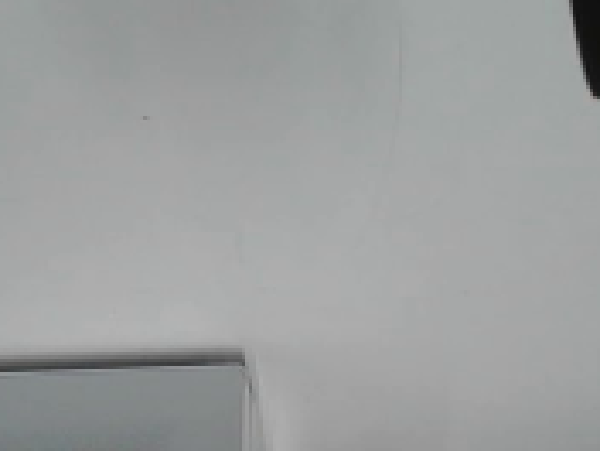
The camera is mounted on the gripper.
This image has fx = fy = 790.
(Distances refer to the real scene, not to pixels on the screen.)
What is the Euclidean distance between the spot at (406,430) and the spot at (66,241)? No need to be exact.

296 millimeters

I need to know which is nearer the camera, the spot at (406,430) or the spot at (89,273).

The spot at (89,273)

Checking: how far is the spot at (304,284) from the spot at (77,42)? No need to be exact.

204 millimeters

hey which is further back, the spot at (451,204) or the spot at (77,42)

The spot at (451,204)

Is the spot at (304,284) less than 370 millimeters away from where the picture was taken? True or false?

False

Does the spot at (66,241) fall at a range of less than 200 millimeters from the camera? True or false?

False

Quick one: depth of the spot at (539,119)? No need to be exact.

427 millimeters

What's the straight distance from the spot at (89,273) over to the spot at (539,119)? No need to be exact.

279 millimeters

